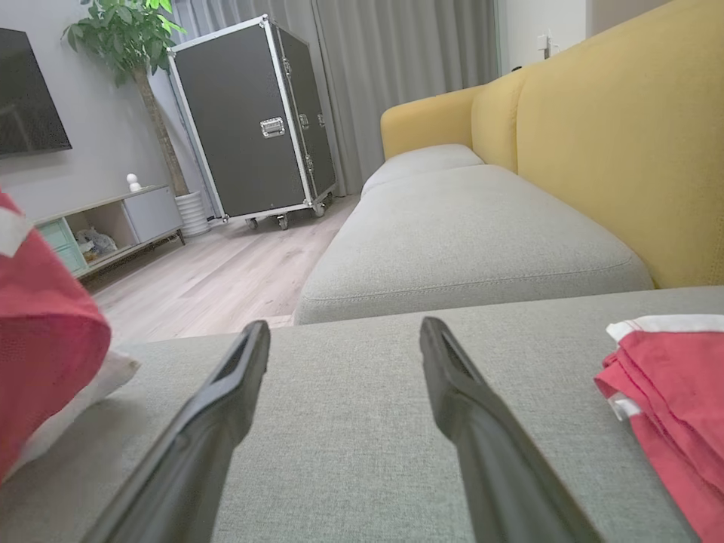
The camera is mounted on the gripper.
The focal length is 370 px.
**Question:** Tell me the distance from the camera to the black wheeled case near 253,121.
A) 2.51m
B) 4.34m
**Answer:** A) 2.51m

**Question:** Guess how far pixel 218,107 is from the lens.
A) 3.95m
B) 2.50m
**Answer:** B) 2.50m

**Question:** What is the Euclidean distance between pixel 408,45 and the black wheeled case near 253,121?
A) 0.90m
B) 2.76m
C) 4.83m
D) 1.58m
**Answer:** D) 1.58m

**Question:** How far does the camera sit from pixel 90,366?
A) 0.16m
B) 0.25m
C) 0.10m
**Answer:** B) 0.25m

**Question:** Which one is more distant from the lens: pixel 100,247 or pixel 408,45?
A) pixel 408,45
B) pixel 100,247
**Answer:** A) pixel 408,45

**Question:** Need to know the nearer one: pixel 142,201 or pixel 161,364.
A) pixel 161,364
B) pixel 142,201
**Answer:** A) pixel 161,364

